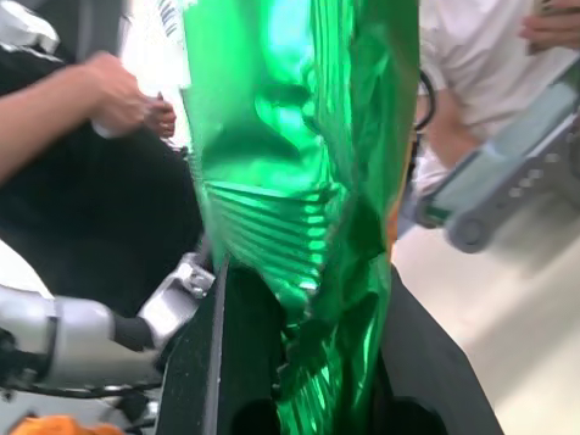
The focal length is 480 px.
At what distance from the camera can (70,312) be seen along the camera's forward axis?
1.085ft

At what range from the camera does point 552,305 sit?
1.221ft

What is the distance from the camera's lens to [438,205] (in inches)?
18.71

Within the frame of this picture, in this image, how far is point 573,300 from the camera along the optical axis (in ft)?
1.183

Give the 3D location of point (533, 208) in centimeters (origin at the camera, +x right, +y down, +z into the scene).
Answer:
(23.6, -0.8, 48.1)

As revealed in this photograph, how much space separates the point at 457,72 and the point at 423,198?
48.0cm

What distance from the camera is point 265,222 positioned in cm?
6.8

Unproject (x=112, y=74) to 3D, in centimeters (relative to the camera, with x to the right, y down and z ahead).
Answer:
(-23.8, -19.2, 62.9)

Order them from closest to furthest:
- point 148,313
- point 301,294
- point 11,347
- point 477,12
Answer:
point 301,294 < point 11,347 < point 148,313 < point 477,12

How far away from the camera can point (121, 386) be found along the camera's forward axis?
1.134 feet

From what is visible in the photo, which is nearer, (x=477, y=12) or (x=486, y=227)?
(x=486, y=227)

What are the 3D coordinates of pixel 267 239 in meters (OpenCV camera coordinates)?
(-0.003, 0.003, 0.068)

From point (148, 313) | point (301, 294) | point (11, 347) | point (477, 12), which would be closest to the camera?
point (301, 294)

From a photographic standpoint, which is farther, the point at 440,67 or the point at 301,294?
the point at 440,67

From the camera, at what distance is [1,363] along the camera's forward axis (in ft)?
0.953

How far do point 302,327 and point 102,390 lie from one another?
325 mm

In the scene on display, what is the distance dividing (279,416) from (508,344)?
0.362 m

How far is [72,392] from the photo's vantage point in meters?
0.324

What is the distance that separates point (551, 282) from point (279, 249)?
1.267ft

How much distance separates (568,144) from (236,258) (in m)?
0.417

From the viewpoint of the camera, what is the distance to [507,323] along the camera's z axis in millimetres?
392

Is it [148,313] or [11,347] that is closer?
[11,347]

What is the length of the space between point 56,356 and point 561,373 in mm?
333
